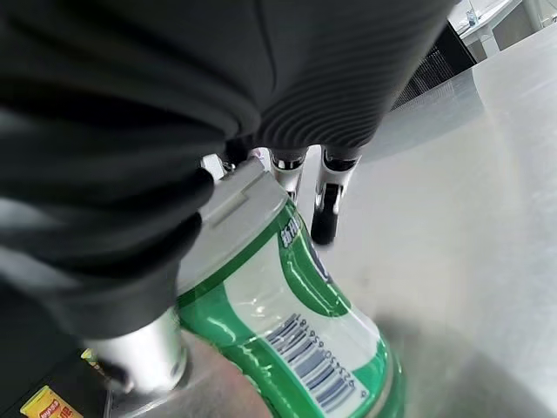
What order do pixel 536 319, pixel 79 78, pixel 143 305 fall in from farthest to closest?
pixel 536 319, pixel 143 305, pixel 79 78

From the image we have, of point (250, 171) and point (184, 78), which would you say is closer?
point (184, 78)

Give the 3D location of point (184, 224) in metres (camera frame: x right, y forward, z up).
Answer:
(-0.021, 0.072, 0.000)

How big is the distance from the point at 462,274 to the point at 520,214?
37mm

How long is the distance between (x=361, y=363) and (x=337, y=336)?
0.037ft

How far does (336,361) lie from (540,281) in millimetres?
80

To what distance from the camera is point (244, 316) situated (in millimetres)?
82

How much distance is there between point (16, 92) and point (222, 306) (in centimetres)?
6.4

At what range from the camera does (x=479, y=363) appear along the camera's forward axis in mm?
91

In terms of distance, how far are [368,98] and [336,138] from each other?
0.078 ft

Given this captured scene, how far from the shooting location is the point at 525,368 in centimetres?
8.2

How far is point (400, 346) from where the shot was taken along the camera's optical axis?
114 mm

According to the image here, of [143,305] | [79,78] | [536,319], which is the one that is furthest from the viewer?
[536,319]

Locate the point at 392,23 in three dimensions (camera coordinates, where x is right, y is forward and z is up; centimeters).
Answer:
(2.3, 5.0, 3.7)

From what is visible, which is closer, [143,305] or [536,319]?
[143,305]

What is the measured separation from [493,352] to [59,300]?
0.127 metres

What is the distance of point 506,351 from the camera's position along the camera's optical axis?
88 mm

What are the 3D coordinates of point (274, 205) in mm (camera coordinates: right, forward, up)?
(3, 82, 5)

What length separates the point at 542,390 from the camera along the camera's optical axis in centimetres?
7.5

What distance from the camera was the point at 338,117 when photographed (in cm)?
8.0

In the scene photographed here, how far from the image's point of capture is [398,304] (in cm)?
13.0

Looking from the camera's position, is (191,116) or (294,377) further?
(294,377)

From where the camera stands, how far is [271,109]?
0.234ft
